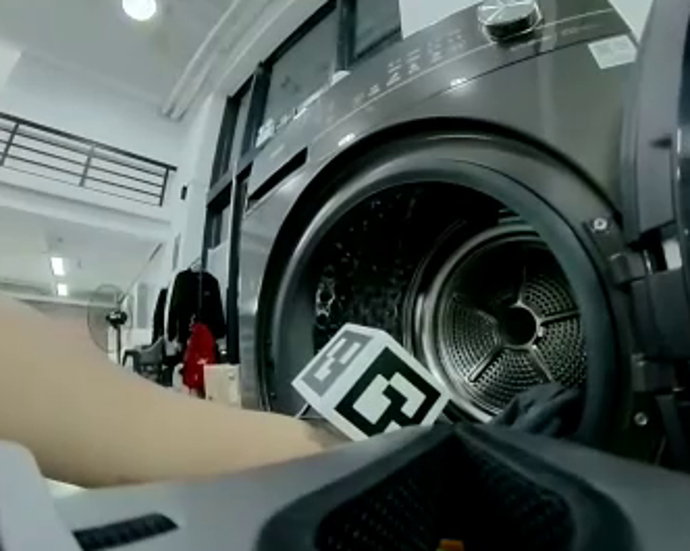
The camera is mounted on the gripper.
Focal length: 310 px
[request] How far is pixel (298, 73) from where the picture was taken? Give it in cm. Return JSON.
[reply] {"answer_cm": 344.1}
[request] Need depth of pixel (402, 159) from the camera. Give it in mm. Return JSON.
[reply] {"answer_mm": 320}
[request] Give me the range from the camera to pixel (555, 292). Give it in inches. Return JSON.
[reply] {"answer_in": 22.4}
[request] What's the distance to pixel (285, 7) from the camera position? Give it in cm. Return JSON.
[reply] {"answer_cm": 333.1}
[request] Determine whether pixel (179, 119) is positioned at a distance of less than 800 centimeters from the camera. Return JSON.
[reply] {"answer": true}
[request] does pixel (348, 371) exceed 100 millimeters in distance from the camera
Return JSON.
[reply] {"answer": true}
